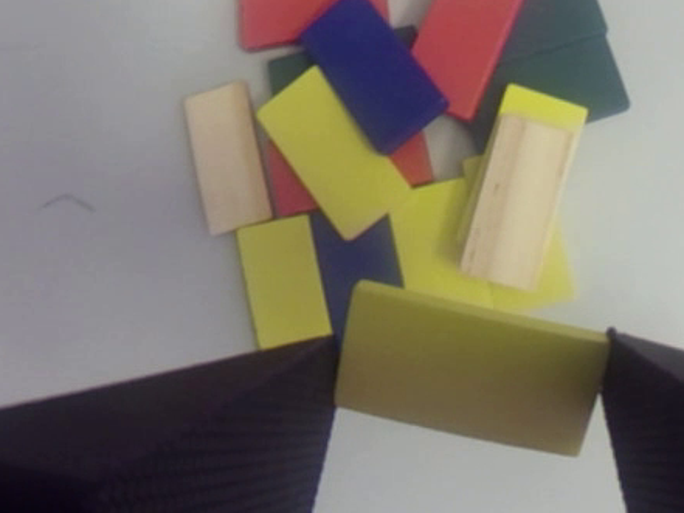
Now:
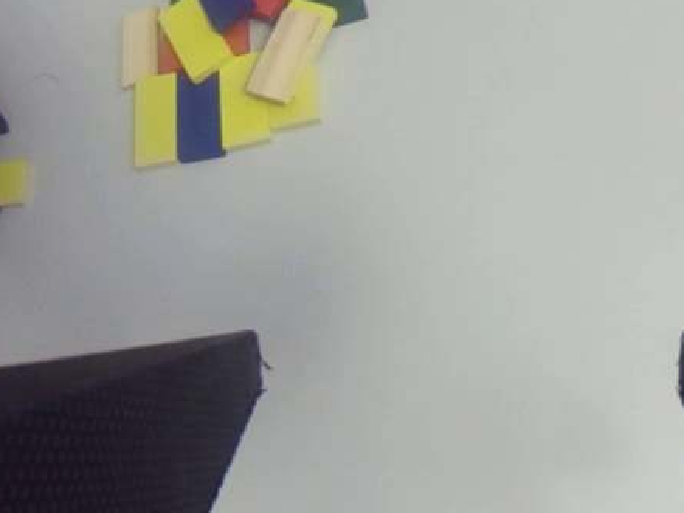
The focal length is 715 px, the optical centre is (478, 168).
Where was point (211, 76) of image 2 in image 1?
[376, 226]
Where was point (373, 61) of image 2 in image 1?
[646, 190]
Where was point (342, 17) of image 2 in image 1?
[592, 116]
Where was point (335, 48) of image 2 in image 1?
[584, 165]
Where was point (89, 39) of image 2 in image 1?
[129, 136]
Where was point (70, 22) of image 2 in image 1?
[90, 102]
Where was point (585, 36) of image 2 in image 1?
out of view
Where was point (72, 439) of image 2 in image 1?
on the gripper
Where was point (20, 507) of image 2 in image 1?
on the gripper
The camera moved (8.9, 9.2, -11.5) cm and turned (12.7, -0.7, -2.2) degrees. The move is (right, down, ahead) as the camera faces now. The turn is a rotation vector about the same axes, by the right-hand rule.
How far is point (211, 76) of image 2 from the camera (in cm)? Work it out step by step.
Match in image 1: (376, 226)
Lens distortion: too large to triangulate
Estimated depth ~ 28.9 cm
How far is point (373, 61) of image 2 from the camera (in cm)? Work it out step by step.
Match in image 1: (646, 190)
Lens distortion: small
Corrected for the turn = (646, 190) rotated by (-12.7, 0.7, 2.2) degrees = (657, 360)
Disparity in y = 360 - 61 = 299 px
Pixels from centre = 360 - 168 = 192 px
Depth = (focal length * move down - pixels from centre * move ahead) / disparity = (715 * 9.2 - 192 * (-11.5)) / 299 = (6578 - (-2208)) / 299 = 8786 / 299 = 29.4 cm
